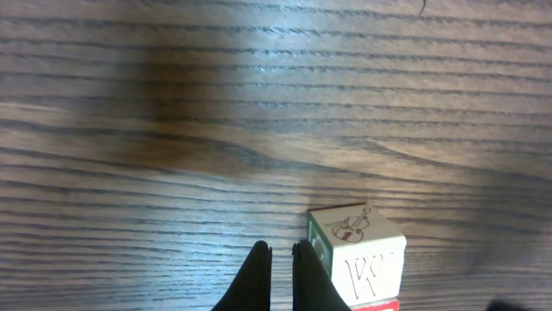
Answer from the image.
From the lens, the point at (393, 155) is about 13.0 cm away.
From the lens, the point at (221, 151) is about 11.2 cm away.
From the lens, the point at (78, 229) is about 11.0 cm away.
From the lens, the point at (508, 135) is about 14.1 cm away.
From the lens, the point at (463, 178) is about 14.3 cm away.
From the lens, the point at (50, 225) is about 10.7 cm away.
